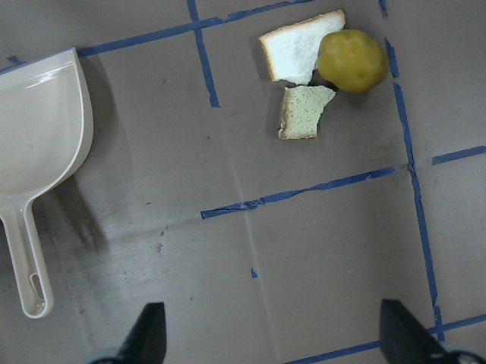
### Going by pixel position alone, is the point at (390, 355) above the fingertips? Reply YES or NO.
NO

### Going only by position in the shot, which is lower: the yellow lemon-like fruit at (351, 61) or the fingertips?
the fingertips

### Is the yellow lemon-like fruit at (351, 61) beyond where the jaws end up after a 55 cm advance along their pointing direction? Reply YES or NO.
NO

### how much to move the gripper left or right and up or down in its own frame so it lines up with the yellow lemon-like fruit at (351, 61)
right by 0.109 m and up by 0.168 m

